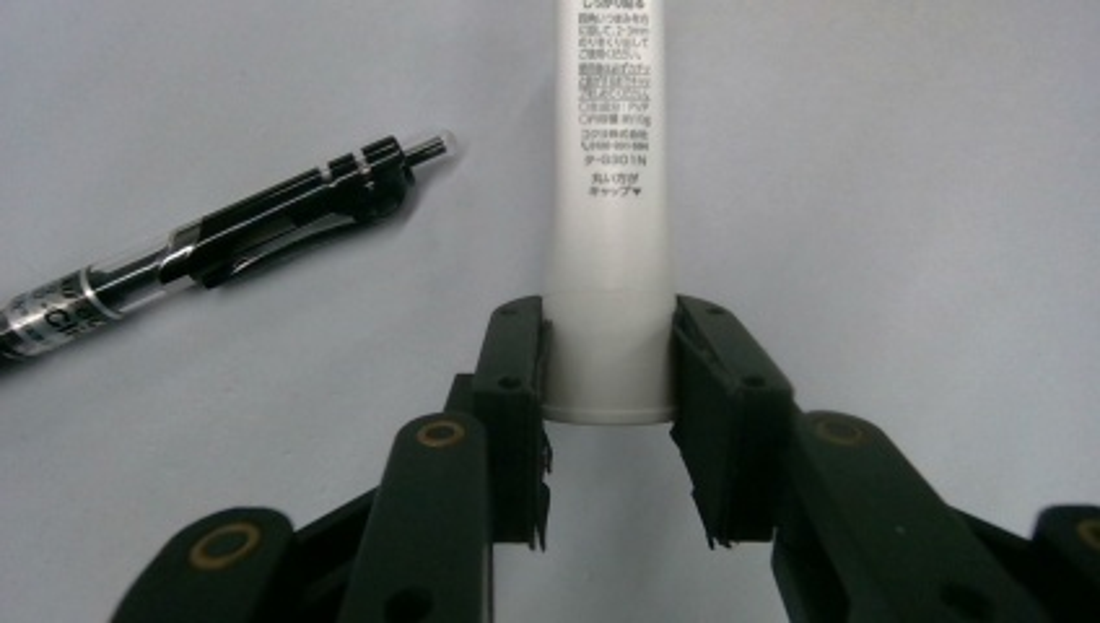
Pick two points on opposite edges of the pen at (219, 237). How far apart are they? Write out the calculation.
Physical span ≈ 1.3 cm
Opposite edges: (210, 215), (235, 275)
Span in pixels = sqrt((235 - 210)^2 + (275 - 215)^2) = 65 px
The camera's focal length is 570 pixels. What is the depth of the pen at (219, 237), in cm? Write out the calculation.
Distance from the camera = focal length * physical span / span in pixels = 570 * 1.3 / 65 = 11.4 cm
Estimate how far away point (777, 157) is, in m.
0.140
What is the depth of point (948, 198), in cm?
14.4
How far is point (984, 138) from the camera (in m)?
0.146
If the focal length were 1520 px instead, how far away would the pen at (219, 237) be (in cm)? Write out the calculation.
Distance from the camera = focal length * physical span / span in pixels = 1520 * 1.3 / 65 = 30.4 cm
